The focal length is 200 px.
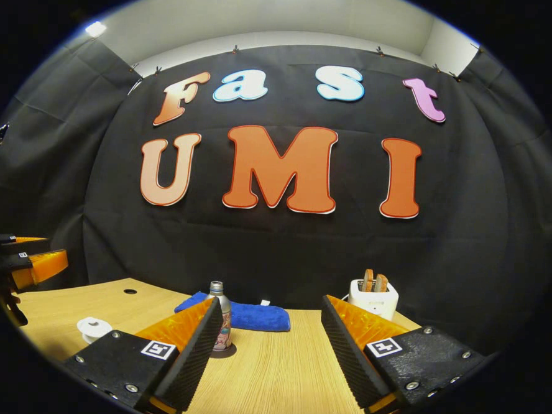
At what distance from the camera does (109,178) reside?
2.367ft

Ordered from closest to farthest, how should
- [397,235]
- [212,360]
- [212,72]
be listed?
[212,360]
[397,235]
[212,72]

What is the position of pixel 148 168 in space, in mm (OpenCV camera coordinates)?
(-522, -185, 690)

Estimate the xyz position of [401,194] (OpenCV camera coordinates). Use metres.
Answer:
(0.380, -0.045, 0.519)

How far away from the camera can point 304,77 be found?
660 mm

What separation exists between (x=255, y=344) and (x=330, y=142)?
673 millimetres

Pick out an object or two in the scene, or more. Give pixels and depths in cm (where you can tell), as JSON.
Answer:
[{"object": "dark round coaster", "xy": [228, 352], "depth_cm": 30.8}, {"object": "silver water bottle", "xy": [220, 314]}, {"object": "teacup", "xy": [94, 327]}]

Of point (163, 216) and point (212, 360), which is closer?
point (212, 360)

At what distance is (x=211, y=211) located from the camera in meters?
0.629

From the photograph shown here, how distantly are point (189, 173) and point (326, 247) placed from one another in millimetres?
540

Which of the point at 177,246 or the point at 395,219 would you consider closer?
the point at 395,219

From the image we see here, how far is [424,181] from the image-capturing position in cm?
50.5

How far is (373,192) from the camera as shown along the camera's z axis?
543 millimetres

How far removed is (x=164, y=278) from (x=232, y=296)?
0.288m

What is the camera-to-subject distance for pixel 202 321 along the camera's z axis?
97 mm

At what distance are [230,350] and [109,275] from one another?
79.3 centimetres

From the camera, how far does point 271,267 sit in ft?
1.956

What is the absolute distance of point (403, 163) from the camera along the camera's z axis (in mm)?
524
